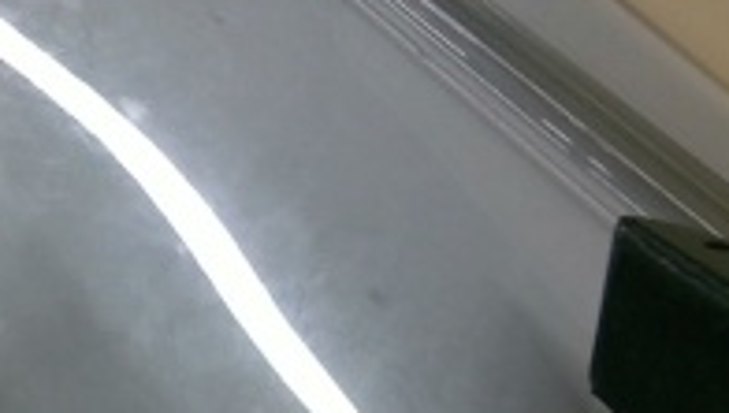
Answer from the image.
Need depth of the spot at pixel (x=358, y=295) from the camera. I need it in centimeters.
11.3 centimeters

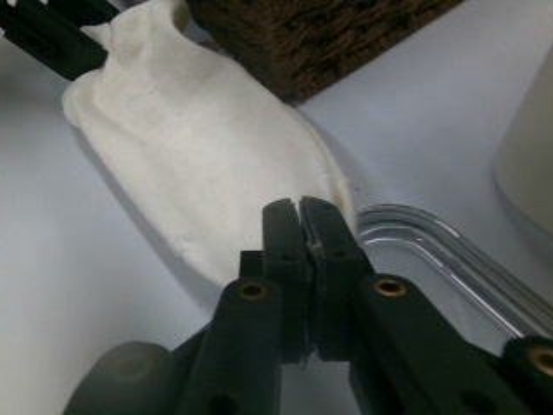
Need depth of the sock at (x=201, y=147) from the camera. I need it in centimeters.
15.1 centimeters

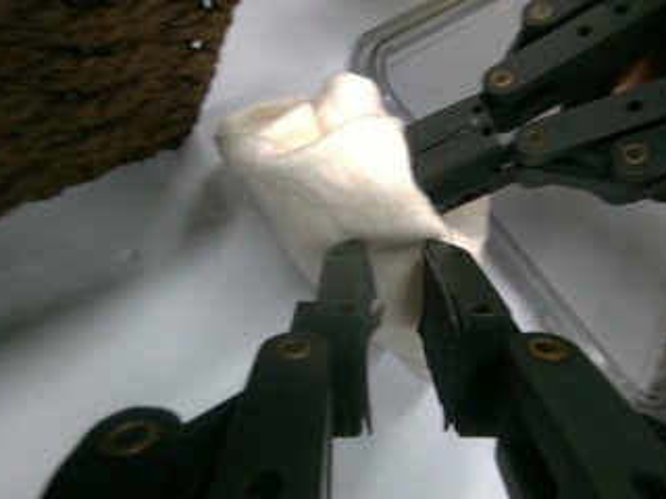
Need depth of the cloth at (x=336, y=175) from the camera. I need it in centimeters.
8.5 centimeters

